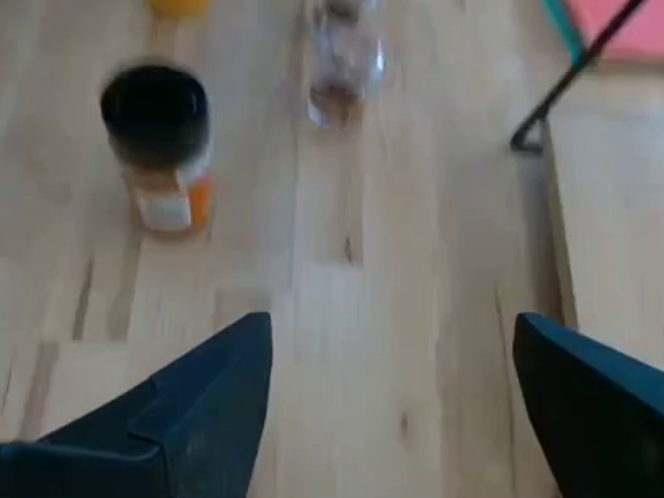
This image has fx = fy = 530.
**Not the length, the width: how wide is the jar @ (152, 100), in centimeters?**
4.0 cm

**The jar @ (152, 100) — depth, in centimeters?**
22.1 cm

